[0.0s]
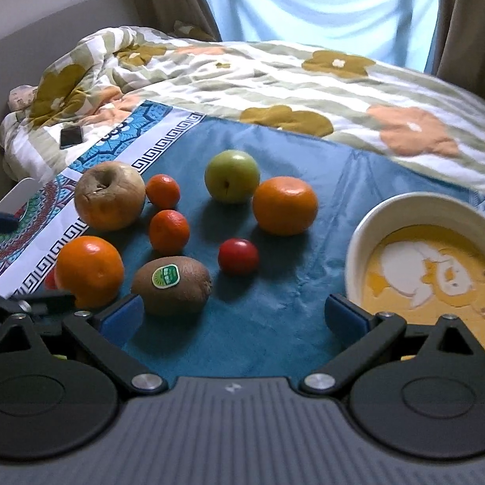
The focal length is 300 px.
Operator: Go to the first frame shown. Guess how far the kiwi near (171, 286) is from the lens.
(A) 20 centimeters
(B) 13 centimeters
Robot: (A)
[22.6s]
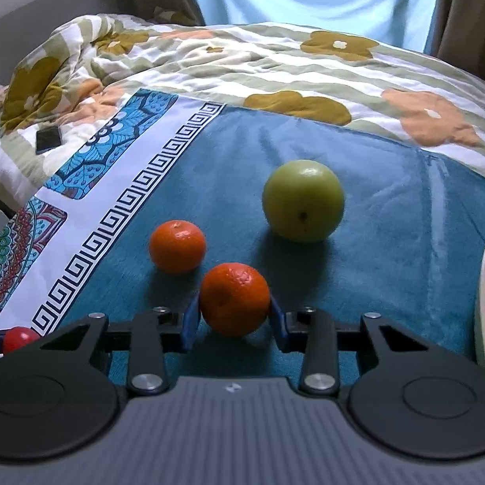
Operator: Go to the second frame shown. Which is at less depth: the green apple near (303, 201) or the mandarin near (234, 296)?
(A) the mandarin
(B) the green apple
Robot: (A)
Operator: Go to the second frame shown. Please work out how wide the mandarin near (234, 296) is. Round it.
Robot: 3 centimeters
